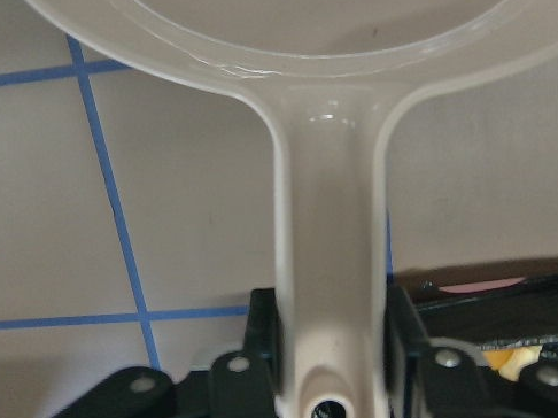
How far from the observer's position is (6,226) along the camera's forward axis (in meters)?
0.494

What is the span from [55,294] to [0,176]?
120 millimetres

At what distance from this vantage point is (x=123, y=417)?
3.80 inches

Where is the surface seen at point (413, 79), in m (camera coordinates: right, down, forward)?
(0.038, -0.036, 0.149)

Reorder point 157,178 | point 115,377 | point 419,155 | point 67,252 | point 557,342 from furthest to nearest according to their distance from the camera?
point 67,252 → point 157,178 → point 419,155 → point 557,342 → point 115,377

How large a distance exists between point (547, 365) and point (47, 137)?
0.442m

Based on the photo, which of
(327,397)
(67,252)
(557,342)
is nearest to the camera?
(327,397)

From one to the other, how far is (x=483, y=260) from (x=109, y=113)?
33.9 cm

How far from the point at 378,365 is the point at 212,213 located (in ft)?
1.111

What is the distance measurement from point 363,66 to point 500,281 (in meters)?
0.327

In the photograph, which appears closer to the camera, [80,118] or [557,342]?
[557,342]

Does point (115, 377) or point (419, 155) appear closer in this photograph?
point (115, 377)

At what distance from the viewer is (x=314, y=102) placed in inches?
5.75

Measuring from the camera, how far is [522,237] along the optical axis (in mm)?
446

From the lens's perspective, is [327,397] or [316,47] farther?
[316,47]

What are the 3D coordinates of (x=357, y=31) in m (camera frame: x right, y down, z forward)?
(0.036, -0.081, 0.242)

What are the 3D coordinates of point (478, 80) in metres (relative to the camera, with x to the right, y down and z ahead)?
(0.056, -0.036, 0.148)

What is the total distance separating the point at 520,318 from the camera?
40.1 cm

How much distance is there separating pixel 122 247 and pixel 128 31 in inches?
13.29

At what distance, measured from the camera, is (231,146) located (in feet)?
1.457

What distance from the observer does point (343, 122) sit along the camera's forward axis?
0.145m

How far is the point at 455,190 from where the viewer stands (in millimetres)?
437

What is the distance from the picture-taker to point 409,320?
0.131 m
